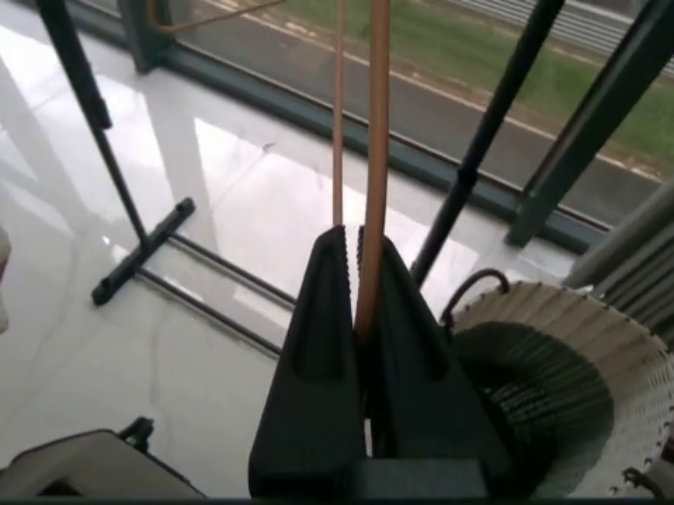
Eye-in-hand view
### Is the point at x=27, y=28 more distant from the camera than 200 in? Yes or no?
no

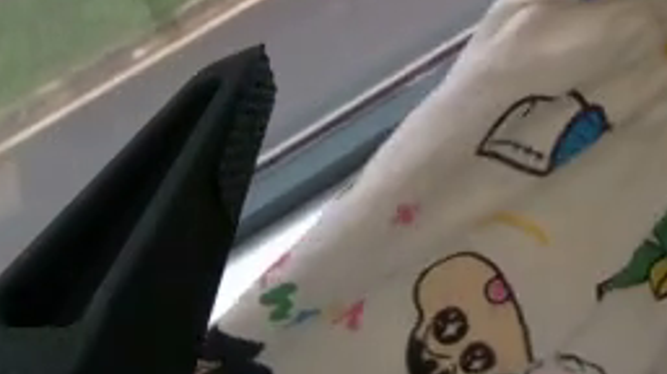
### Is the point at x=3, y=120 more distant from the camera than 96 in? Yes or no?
no

